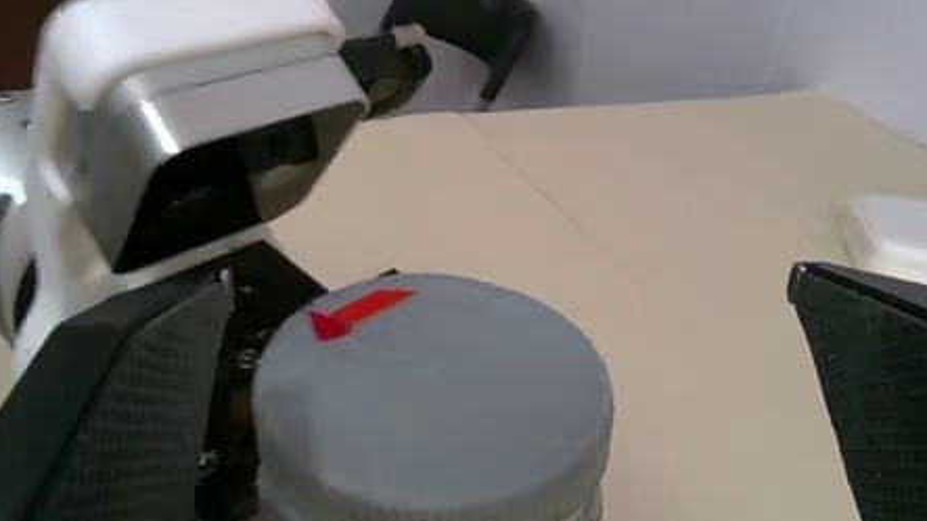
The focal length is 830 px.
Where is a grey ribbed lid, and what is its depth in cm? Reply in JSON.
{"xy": [432, 388], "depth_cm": 11.2}
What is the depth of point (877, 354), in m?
0.084
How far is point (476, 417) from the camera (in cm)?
10.7
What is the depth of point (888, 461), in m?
0.082
